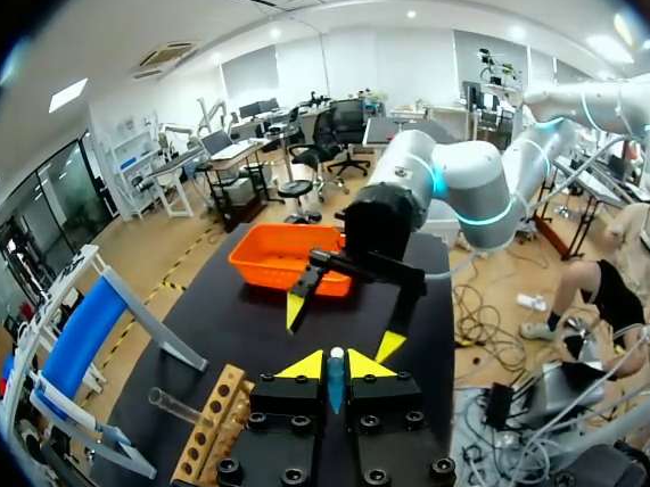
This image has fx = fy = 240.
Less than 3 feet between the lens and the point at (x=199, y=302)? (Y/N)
Y
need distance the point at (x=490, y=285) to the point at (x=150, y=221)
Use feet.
14.3
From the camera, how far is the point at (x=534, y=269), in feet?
4.5
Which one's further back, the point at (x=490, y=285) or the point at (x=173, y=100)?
point at (x=173, y=100)
